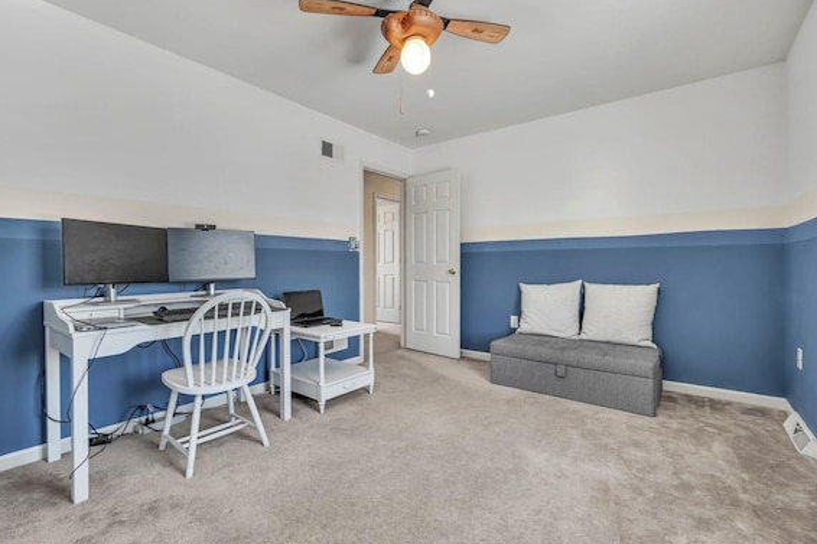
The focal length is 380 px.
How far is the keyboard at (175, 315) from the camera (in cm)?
224.8
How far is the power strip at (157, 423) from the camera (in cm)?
251.8
